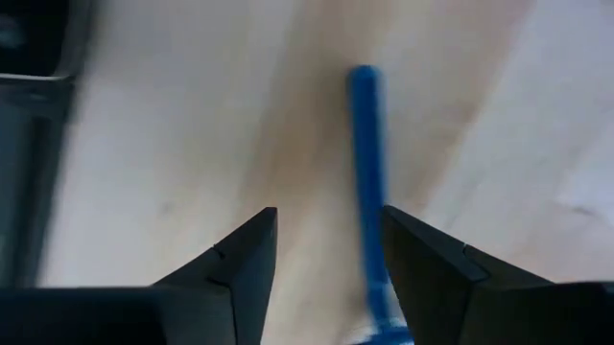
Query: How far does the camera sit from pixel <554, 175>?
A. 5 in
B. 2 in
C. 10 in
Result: A
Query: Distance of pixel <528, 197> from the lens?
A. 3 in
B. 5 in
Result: B
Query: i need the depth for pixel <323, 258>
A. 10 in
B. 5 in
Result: B
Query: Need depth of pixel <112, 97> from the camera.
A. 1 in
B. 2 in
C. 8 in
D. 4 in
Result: D
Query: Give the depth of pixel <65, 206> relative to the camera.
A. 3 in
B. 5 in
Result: B
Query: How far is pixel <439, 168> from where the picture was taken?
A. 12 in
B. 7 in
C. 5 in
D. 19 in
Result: C
